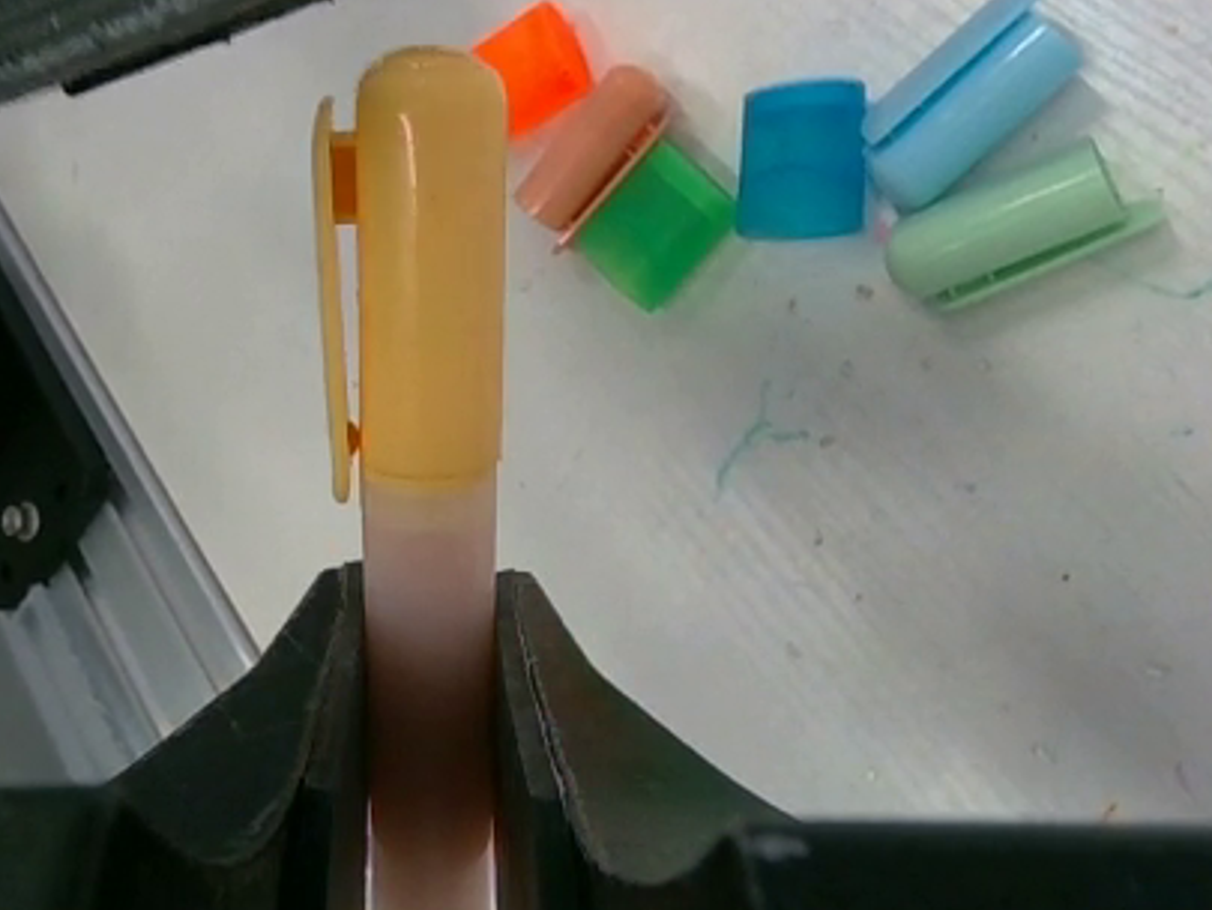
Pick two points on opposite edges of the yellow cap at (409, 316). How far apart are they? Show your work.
Physical span ~ 4.0 cm
Endpoints: (409, 52), (409, 483)
Span in pixels = 483 - 52 = 431 px
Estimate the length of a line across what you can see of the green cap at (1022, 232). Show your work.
Physical span ~ 1.9 cm
Endpoints: (1000, 179), (1039, 273)
Span in pixels = sqrt((1039 - 1000)**2 + (273 - 179)**2) = 102 px
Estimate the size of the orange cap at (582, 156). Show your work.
Physical span ~ 3.9 cm
Endpoints: (531, 214), (651, 79)
Span in pixels = sqrt((651 - 531)**2 + (214 - 79)**2) = 181 px
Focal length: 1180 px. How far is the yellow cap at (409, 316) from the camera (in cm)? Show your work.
Depth = focal length * physical span / span in pixels = 1180 * 4.0 / 431 = 11.0 cm
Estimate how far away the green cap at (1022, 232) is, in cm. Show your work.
Depth = focal length * physical span / span in pixels = 1180 * 1.9 / 102 = 22.0 cm
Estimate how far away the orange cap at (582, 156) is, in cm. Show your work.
Depth = focal length * physical span / span in pixels = 1180 * 3.9 / 181 = 25.4 cm
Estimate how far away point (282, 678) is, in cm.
10.3
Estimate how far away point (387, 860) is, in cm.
12.6
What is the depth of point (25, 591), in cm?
39.9
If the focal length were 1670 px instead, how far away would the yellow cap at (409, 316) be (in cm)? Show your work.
Depth = focal length * physical span / span in pixels = 1670 * 4.0 / 431 = 15.5 cm
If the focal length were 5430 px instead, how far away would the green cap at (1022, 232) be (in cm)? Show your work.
Depth = focal length * physical span / span in pixels = 5430 * 1.9 / 102 = 101.1 cm
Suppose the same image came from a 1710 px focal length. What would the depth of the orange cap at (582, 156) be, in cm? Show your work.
Depth = focal length * physical span / span in pixels = 1710 * 3.9 / 181 = 36.8 cm
